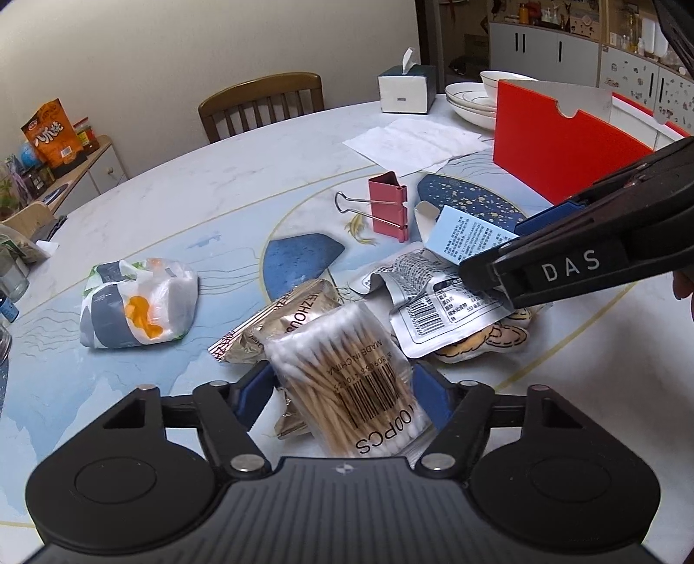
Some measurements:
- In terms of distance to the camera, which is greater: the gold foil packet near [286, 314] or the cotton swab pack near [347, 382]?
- The gold foil packet.
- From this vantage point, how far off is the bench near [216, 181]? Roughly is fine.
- 41cm.
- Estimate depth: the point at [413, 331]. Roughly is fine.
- 18cm.
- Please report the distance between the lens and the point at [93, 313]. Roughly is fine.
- 20cm.
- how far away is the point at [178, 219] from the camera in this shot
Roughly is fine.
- 36cm.
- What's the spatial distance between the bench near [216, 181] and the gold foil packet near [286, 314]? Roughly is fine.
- 33cm.
